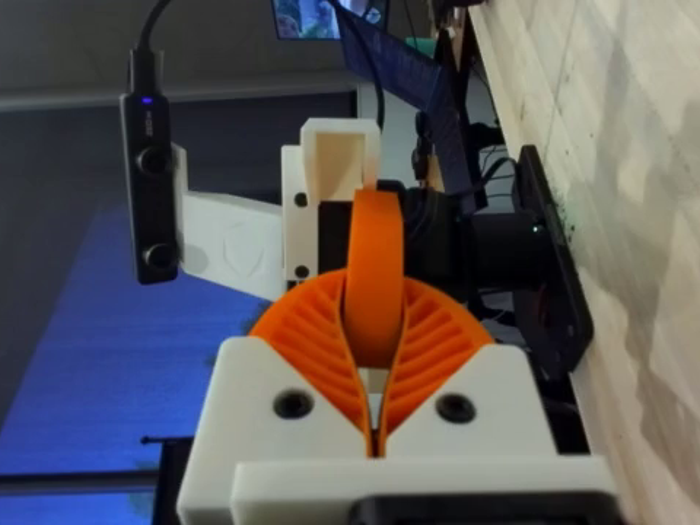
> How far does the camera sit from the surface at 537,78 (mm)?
466 mm
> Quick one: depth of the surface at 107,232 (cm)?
289.4 cm
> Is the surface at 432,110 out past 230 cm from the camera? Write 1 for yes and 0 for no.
0
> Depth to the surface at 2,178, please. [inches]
122.4 in
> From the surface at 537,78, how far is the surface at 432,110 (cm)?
49.4 cm
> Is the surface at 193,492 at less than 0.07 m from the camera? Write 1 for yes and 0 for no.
0
